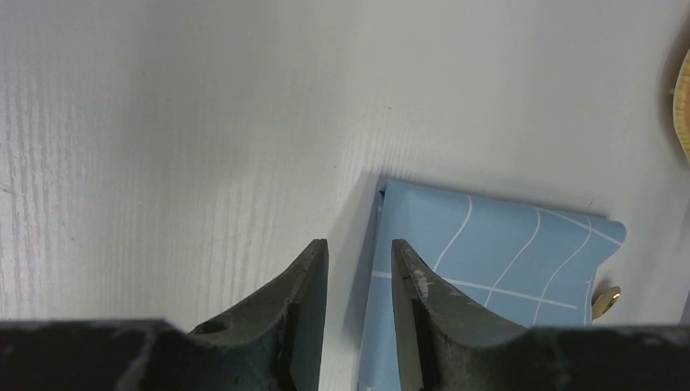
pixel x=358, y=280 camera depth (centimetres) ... 26.3
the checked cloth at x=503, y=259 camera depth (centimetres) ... 31.4
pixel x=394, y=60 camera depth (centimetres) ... 23.8
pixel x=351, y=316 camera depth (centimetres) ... 26.8
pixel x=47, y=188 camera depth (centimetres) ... 17.0
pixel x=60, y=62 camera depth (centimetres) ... 16.3
